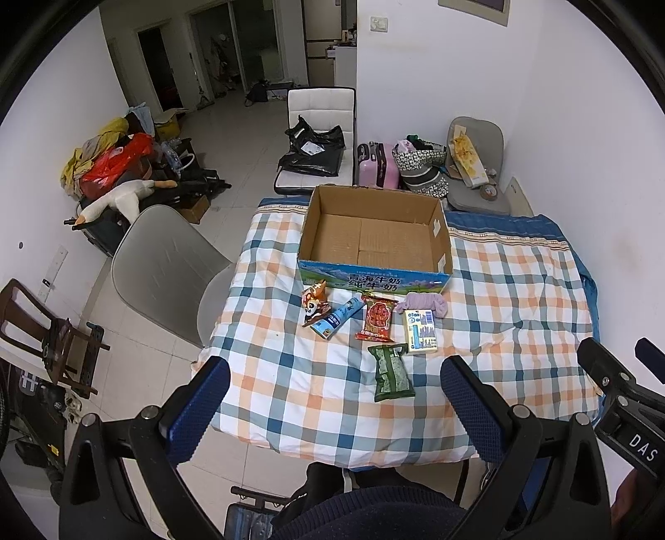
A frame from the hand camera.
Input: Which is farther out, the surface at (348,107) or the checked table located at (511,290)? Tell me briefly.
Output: The more distant is the surface at (348,107).
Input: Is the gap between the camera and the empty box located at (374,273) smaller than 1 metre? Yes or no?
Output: yes
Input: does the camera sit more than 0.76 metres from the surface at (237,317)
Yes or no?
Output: no
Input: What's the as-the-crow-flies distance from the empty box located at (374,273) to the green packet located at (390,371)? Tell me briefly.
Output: Approximately 0.201 metres.
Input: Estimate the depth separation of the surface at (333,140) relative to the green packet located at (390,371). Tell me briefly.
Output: 0.861 metres, approximately.
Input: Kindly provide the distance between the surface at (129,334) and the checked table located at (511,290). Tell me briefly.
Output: Best guess: 2.071 metres.
